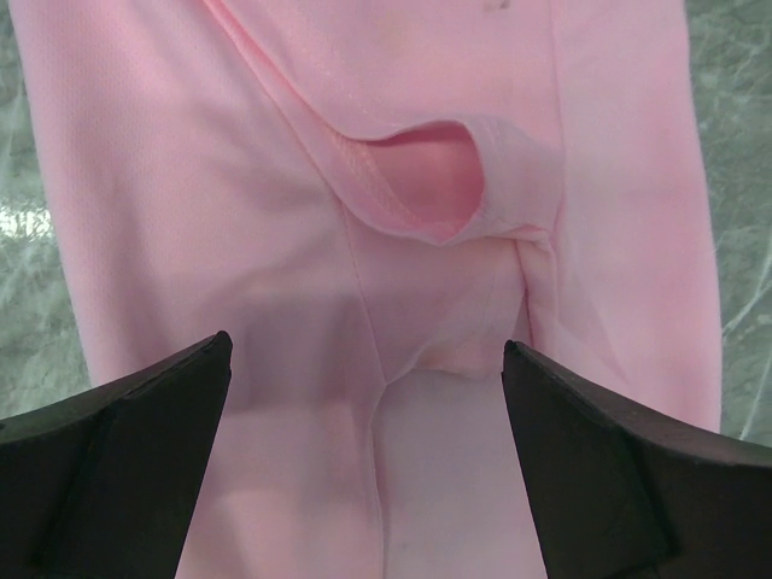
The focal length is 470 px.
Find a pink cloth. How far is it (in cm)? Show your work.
Position in the image: (379, 189)
Edges: (70, 289), (715, 289)
Size in pixels = 715 − 70 = 645 px
Actual size ≈ 26.0 cm
Distance from the camera = focal length × actual size ÷ size in pixels = 470 × 26.0 ÷ 645 = 18.9 cm
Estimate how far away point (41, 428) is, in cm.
7.6
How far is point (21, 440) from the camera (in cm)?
6.8
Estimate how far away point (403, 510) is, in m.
0.193
